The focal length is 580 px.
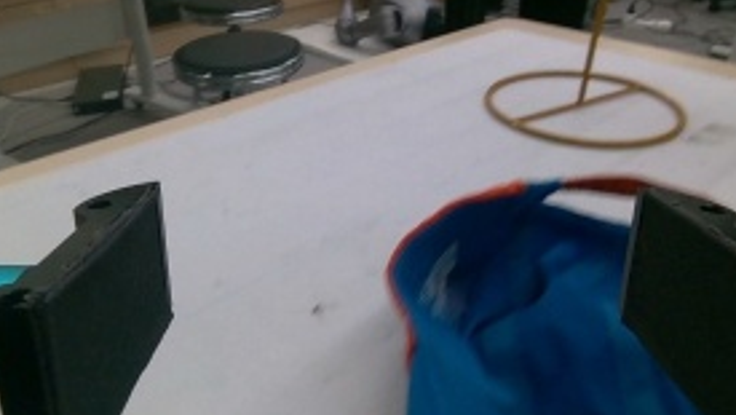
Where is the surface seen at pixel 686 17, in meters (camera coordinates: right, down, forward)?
(1.714, -1.029, 3.181)

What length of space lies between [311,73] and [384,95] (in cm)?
202.2

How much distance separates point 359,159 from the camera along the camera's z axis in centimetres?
42.4

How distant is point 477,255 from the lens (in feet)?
0.891

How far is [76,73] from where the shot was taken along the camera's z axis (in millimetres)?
2343

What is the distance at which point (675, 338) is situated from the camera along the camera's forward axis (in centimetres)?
9.1

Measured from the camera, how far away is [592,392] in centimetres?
21.9

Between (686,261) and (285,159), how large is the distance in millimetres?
356

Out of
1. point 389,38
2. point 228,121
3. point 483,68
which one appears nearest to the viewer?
point 228,121

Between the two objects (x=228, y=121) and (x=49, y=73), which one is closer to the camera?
(x=228, y=121)

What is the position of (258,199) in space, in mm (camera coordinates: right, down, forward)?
(-73, -5, 379)

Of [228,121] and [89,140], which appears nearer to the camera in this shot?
[228,121]

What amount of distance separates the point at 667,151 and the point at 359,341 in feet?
0.967

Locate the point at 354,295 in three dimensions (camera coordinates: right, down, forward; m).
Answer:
(-0.007, 0.045, 0.300)

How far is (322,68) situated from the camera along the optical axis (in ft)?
8.274

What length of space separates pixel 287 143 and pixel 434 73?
0.661ft

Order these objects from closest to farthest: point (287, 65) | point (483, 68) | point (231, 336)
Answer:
1. point (231, 336)
2. point (483, 68)
3. point (287, 65)

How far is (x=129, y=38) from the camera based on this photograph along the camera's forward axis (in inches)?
77.12

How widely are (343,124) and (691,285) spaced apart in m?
0.404

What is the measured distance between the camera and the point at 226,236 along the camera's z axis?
34.2cm

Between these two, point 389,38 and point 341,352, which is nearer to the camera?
point 341,352

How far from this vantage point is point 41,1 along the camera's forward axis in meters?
2.181

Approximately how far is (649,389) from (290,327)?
6.01 inches
